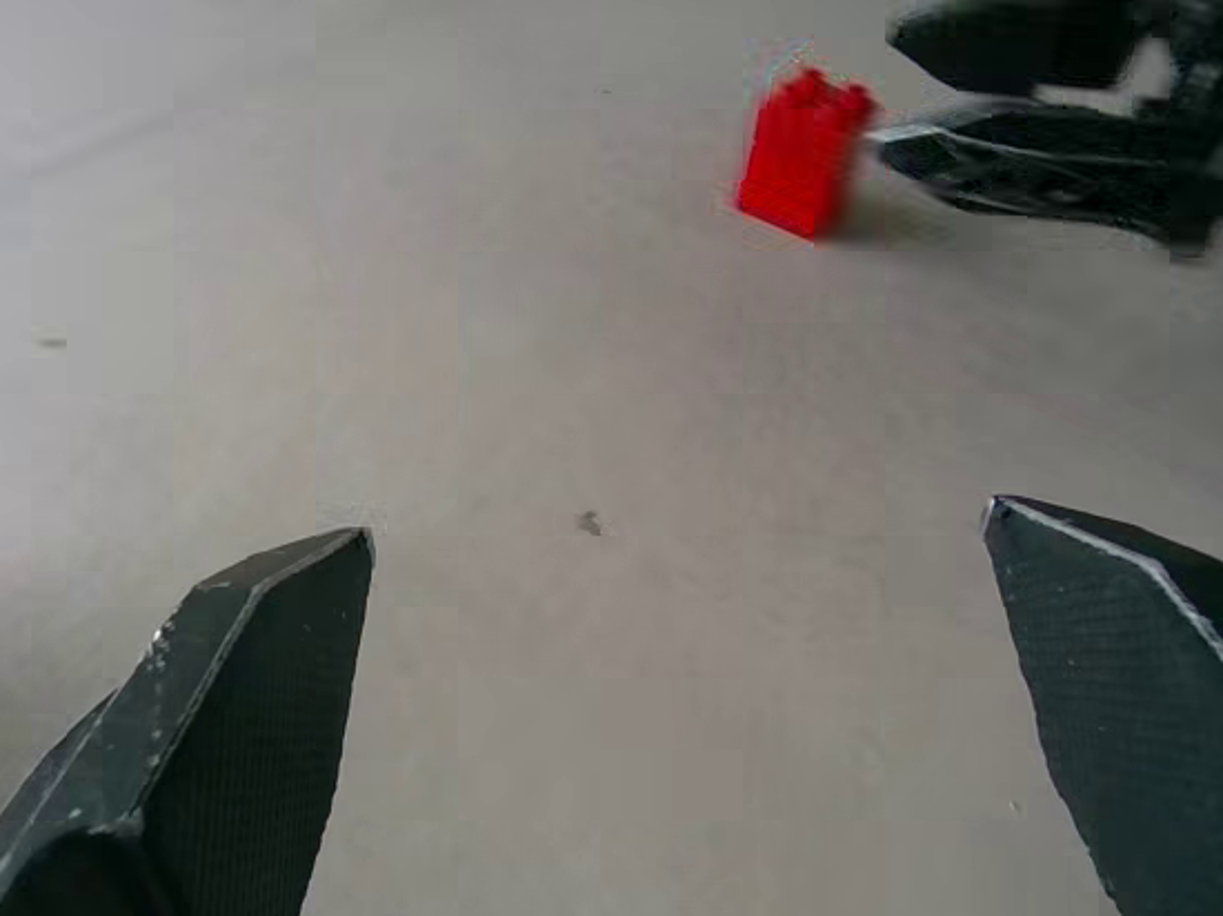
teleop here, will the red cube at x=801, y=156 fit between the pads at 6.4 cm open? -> yes
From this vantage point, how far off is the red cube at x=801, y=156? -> 27.1 cm.
